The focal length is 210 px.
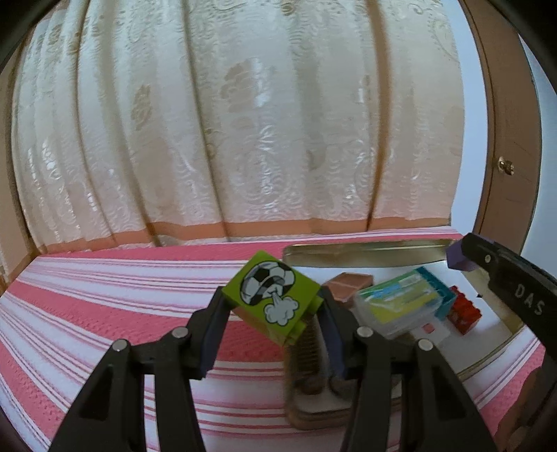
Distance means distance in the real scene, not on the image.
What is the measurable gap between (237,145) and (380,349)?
1.052ft

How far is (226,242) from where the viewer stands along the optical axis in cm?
37.7

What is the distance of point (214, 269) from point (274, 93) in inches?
10.99

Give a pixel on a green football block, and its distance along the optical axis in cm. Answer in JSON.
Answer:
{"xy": [273, 289], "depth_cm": 9.9}

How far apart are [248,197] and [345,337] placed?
12.01 inches

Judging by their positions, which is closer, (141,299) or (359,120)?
(141,299)

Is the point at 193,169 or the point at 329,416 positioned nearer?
the point at 329,416

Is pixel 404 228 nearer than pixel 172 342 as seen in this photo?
No

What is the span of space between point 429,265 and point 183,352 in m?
0.345

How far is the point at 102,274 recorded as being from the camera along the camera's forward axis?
29.2cm

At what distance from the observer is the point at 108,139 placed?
0.828ft

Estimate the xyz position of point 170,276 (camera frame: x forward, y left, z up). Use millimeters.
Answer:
(293, 154, -59)

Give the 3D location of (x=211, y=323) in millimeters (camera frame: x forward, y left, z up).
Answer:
(83, 26, -36)

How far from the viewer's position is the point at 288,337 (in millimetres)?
93

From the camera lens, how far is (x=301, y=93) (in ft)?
0.883

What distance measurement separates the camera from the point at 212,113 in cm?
28.5

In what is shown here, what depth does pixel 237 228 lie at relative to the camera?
1.256 feet

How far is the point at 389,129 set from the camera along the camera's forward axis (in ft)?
0.923
